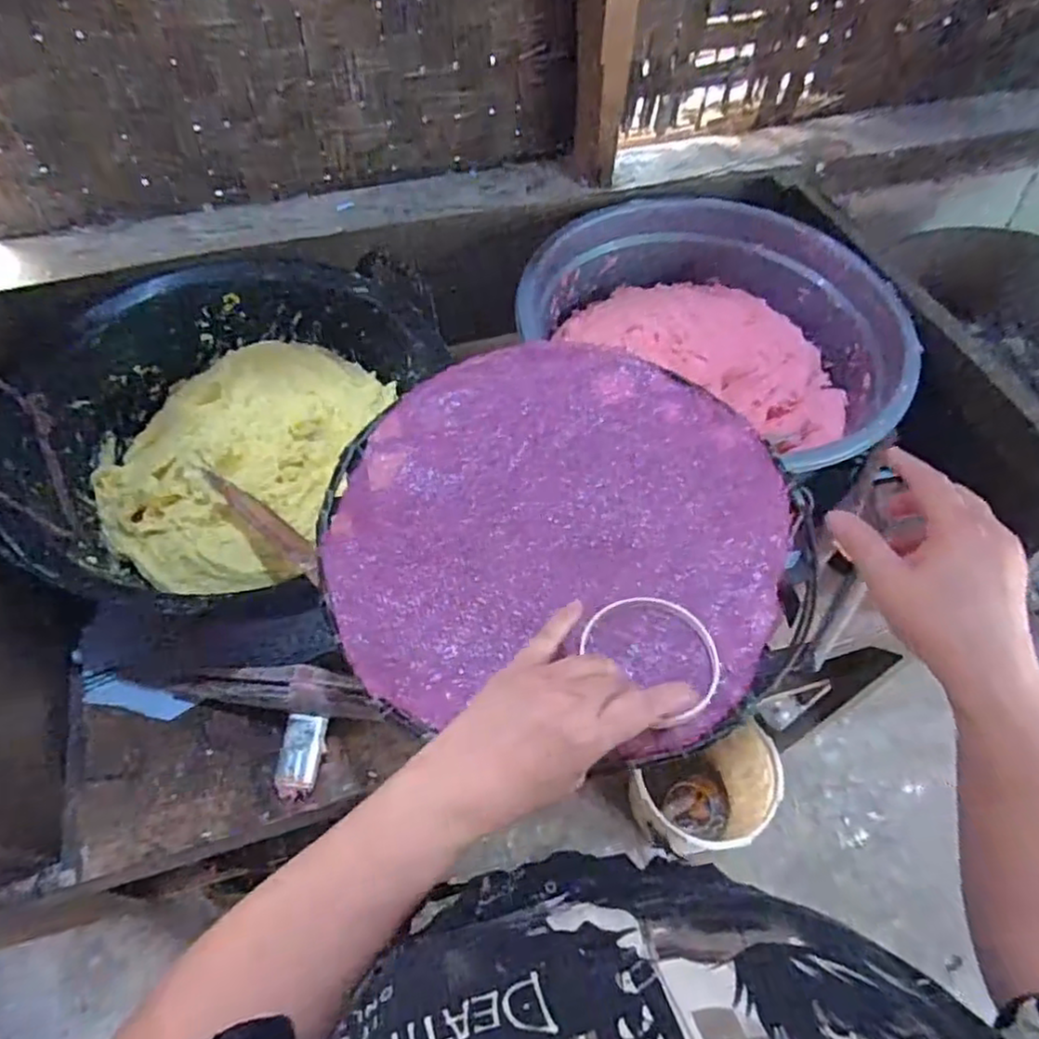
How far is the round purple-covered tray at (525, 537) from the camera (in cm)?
50.3
